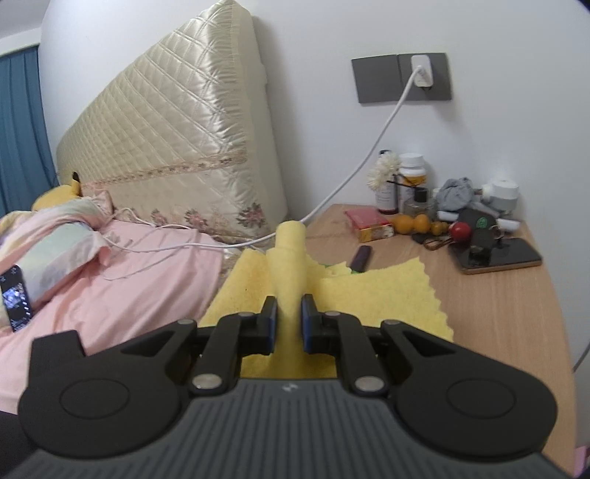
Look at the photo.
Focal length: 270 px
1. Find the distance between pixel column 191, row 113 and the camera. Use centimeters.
48.7 cm
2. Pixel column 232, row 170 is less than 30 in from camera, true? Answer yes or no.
yes
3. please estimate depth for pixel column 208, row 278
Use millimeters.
461 mm
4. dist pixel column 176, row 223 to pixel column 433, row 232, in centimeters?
58.0 cm
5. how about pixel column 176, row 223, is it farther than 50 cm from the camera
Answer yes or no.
yes
